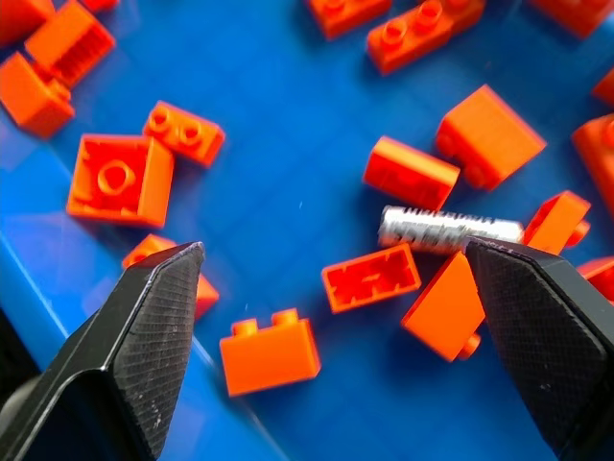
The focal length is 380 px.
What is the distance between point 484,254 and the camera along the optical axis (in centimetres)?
9.2

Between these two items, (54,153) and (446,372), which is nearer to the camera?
(446,372)

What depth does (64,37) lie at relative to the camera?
172 mm

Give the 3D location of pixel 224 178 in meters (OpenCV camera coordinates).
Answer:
(-0.033, -0.022, 0.162)

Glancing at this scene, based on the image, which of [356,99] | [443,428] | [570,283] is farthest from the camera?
[356,99]

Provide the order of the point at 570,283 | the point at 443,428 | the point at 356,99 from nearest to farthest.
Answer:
1. the point at 570,283
2. the point at 443,428
3. the point at 356,99

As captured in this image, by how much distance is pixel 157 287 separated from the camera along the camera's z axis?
73mm

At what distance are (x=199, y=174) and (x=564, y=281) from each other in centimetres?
13.8

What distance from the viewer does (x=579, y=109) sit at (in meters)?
0.146

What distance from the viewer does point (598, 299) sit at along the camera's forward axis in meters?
0.064

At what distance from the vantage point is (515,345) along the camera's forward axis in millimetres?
79

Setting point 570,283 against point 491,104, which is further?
point 491,104

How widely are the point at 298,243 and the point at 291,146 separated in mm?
42

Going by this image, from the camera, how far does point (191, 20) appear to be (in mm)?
183

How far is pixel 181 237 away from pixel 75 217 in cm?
4.2

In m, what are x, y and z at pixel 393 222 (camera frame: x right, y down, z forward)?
(0.033, -0.003, 0.138)

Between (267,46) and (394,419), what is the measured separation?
0.538 ft

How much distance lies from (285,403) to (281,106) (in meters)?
0.121

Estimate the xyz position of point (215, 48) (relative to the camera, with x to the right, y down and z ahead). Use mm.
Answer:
(-41, -85, 177)

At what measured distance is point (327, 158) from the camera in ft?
0.516

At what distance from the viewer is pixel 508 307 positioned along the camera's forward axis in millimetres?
81

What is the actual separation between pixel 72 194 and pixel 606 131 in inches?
7.86
